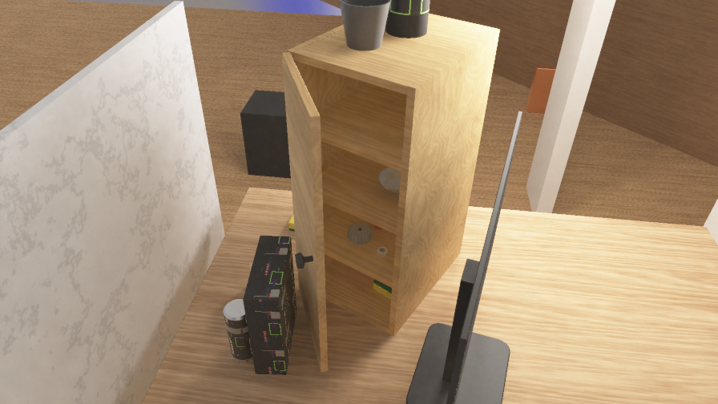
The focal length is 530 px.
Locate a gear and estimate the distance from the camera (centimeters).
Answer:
(360,233), 110.9 centimeters

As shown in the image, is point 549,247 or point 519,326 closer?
point 519,326

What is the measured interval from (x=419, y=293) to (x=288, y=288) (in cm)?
29.7

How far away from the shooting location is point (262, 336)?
3.155ft

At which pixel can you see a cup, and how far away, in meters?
[364,22], 0.850 meters

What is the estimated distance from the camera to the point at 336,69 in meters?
0.842

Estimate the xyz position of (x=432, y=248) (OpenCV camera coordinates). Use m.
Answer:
(0.154, 0.099, 1.115)

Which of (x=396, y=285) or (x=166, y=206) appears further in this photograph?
(x=166, y=206)

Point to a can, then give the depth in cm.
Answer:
[237, 331], 99.1 cm

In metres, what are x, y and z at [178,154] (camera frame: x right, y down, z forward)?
(-0.438, -0.116, 1.284)

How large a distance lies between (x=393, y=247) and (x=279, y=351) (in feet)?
1.021

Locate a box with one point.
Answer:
(271,305)

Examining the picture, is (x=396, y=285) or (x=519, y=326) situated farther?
(x=519, y=326)

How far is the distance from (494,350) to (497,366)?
0.038 m

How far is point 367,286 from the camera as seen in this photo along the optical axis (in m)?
1.205

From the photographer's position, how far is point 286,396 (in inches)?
39.18

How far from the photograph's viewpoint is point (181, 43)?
1249mm

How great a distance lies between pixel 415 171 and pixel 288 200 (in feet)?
2.181

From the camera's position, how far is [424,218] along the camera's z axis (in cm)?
100.5

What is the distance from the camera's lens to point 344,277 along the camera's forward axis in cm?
122.6

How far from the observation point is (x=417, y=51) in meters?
0.888
